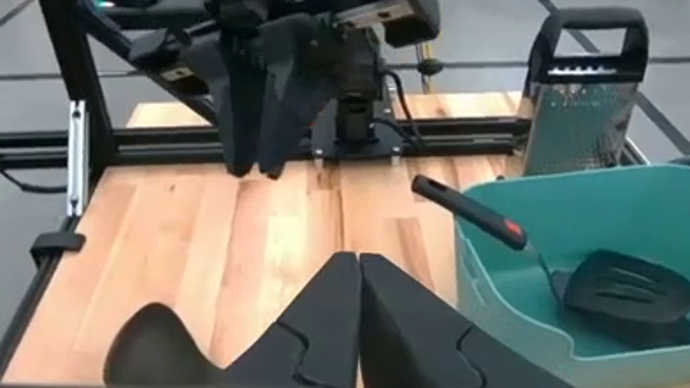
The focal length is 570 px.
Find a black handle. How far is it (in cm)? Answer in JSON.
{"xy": [501, 227], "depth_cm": 51.6}
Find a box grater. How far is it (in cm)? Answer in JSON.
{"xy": [580, 88], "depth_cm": 61.8}
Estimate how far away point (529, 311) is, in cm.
56.8
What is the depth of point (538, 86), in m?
0.624
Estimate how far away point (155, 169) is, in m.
0.817
